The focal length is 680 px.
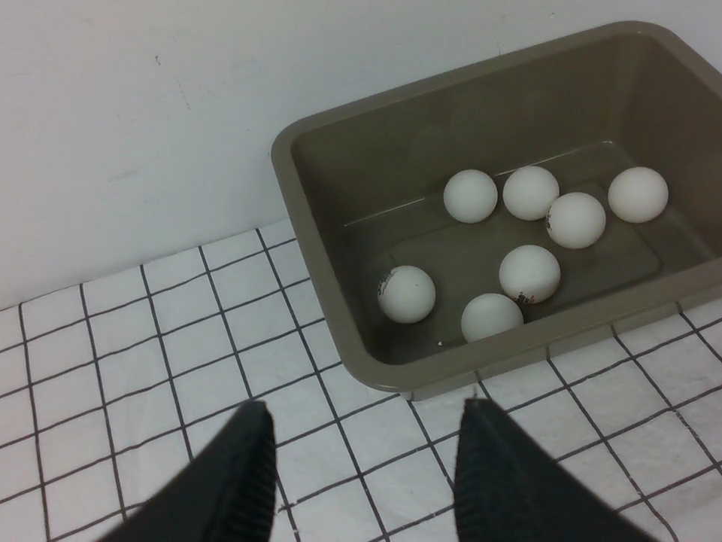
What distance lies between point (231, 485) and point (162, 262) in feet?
1.561

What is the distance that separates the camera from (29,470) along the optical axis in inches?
17.46

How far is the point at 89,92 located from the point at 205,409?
216 mm

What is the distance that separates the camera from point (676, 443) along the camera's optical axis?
0.408m

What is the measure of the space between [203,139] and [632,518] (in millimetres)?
361

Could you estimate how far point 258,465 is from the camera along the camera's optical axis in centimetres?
10.0

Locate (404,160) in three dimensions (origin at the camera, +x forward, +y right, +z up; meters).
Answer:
(0.517, 0.033, 0.084)

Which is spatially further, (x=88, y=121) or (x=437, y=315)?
(x=437, y=315)

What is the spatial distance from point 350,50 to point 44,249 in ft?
0.879

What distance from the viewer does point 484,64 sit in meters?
0.494

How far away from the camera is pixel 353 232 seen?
53.3 centimetres

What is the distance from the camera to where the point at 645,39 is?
49.8 centimetres

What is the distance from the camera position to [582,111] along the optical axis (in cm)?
53.6

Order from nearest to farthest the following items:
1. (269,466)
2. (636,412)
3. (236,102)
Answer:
(269,466) → (636,412) → (236,102)

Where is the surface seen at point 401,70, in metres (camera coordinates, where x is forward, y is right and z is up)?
(0.485, 0.029, 0.142)

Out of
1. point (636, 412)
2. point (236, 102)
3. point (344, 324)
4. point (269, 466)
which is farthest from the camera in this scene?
point (236, 102)

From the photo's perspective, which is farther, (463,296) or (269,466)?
(463,296)

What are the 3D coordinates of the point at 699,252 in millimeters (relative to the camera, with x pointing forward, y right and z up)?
(486, 239, 13)

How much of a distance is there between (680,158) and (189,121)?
0.348 metres

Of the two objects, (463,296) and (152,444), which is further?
(463,296)

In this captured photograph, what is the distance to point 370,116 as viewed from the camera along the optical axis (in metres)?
0.481

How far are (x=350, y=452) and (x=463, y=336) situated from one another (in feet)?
0.361

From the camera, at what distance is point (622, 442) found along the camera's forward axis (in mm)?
412
